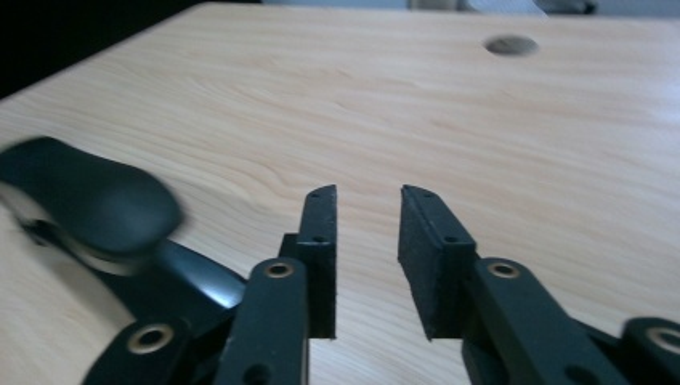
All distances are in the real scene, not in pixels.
The segment joining the point at (130, 84) and the point at (116, 194) has a length of 379 millimetres.
From the lens, the point at (326, 291) is about 77 millimetres away.
From the point at (124, 340) to the point at (114, 324) it is 171 millimetres.
